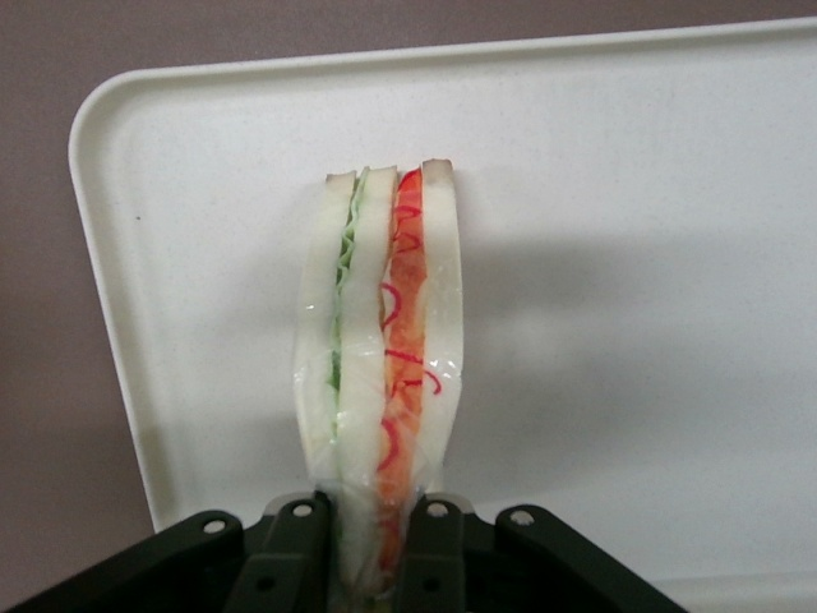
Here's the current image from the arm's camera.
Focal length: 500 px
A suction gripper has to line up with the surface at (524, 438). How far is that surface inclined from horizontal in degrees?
1
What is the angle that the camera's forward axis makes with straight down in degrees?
13
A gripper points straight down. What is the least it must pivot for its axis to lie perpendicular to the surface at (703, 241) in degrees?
0
